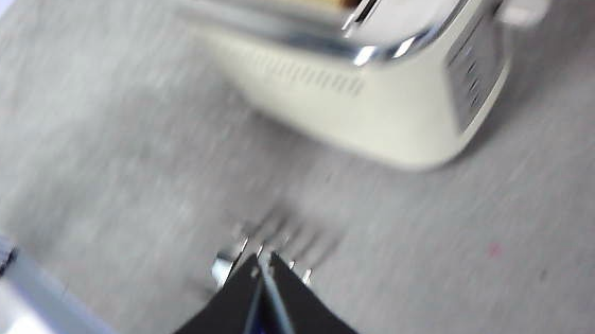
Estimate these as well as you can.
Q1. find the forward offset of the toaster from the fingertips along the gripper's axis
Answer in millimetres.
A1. 195 mm

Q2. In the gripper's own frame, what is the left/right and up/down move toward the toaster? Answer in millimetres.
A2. 80 mm to the right, 19 mm up

